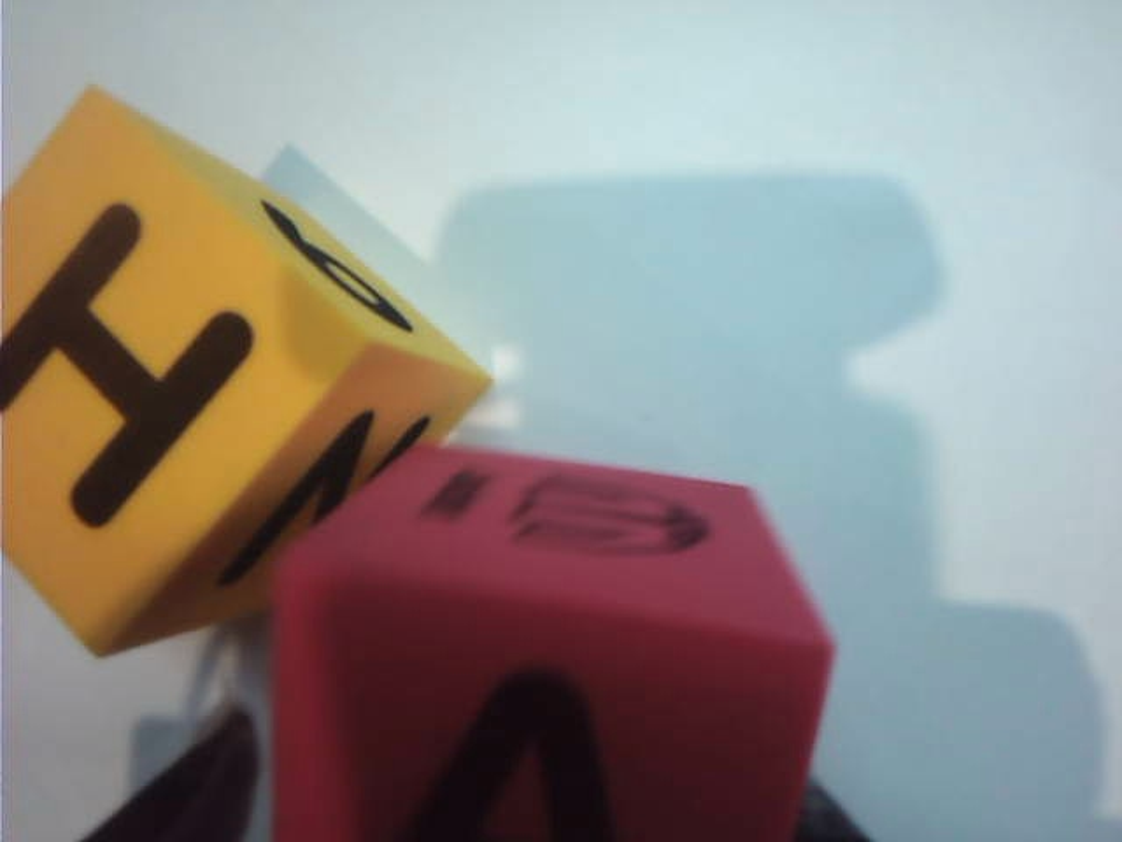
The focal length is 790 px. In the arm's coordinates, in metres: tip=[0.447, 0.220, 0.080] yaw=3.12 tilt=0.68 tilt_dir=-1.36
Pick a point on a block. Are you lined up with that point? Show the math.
Block: at (213, 372)
Where the gripper would land if it went straight down: (496, 728)
Offset right in the image ≈ -0.031 m
Offset up in the image ≈ 0.041 m
Image right, in the arm's axes = (cos(yaw), sin(yaw)) = (cos(3.12), sin(3.12)) = (-1.000, 0.022)
Image up, in the arm's axes = (-sin(yaw), cos(yaw)) = (-0.022, -1.000)
Move = offset right * image right + offset up * image up = -0.031 * (-1.000, 0.022) + 0.041 * (-0.022, -1.000) = (0.030, -0.042) m
New position = tip + move = (0.447, 0.220) + (0.030, -0.042) = (0.477, 0.178) m
Distance to move = sqrt(0.030^2 + (-0.042)^2) = 0.052 m
Lined up (within 0.02 m)? 0.052 >= 0.02, so no
